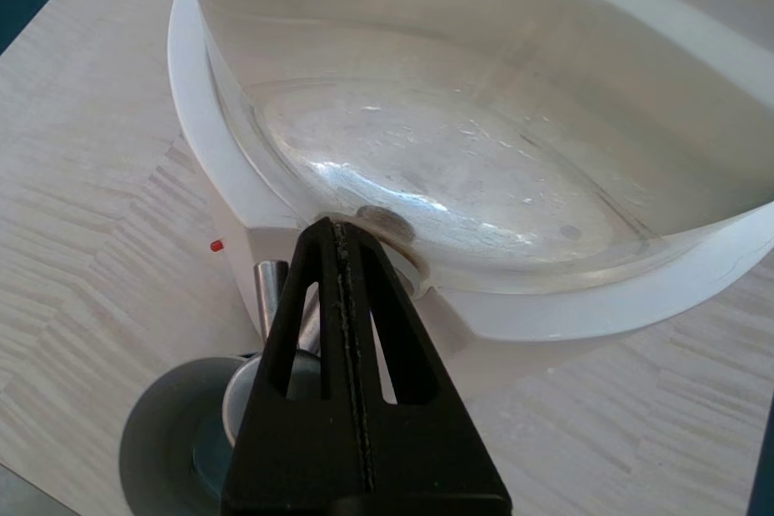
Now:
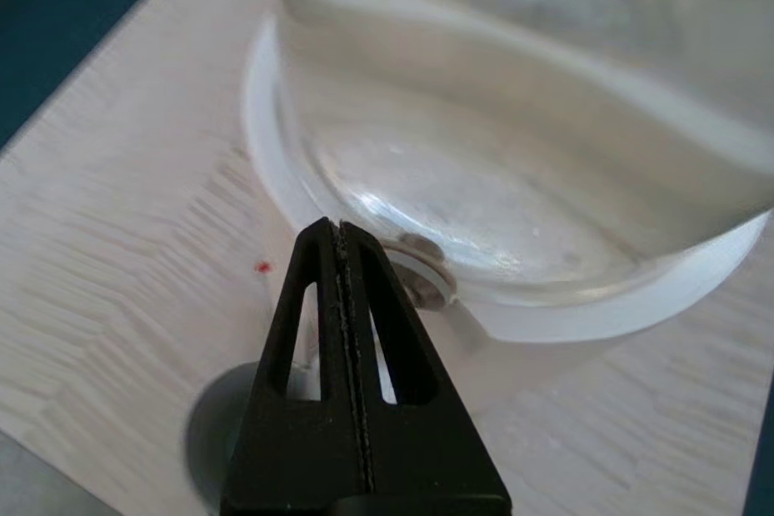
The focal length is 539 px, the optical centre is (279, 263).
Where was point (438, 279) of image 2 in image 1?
[406, 264]
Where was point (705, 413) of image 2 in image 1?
[713, 389]
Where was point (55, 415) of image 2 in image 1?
[7, 410]
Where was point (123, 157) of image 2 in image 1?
[74, 123]
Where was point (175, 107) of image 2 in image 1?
[129, 66]
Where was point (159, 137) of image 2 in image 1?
[113, 99]
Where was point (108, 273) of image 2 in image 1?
[60, 253]
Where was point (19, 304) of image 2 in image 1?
out of view
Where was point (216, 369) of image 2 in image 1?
[180, 355]
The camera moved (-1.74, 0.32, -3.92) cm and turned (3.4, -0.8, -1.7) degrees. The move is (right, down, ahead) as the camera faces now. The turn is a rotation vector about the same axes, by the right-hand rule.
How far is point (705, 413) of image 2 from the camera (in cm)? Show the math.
In image 1: (713, 389)
Lens distortion: too large to triangulate
Depth by eye ≈ 35.2 cm
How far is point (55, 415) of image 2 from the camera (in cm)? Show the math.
In image 1: (7, 410)
Lens distortion: small
Corrected for the turn = (7, 410) rotated by (-3.4, 0.8, 1.7) degrees = (7, 436)
Shift in x = 7 − 55 = -48 px
Pixels from centre = 7 − 279 = -272 px
Depth = (focal length × move right − pixels from centre × move ahead) ÷ shift = (539 × (-1.74) − (-272) × (-3.92)) ÷ (-48) = (-937.86 − 1066.24) ÷ (-48) = -2004.1 ÷ (-48) = 41.8 cm
